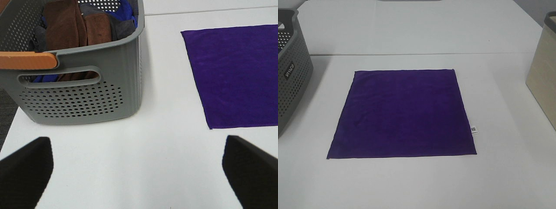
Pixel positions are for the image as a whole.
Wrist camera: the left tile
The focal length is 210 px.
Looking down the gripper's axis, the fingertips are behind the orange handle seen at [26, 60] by 18.1 cm.
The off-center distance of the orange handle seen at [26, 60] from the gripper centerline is 14.4 cm to the left.
